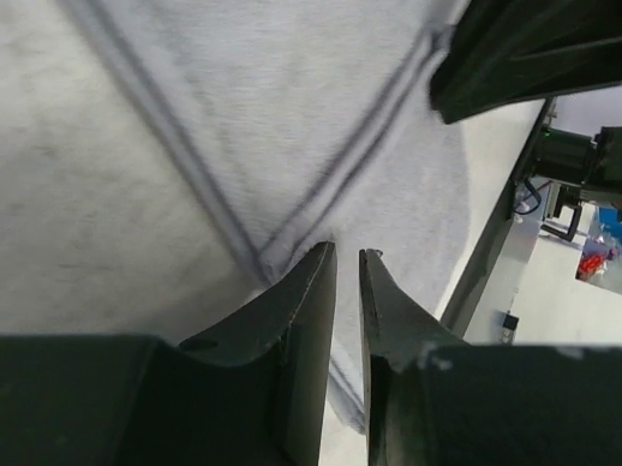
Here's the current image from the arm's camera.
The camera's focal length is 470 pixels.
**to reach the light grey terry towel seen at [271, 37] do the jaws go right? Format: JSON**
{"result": false}

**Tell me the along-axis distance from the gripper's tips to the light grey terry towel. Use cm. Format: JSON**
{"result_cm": 2.5}

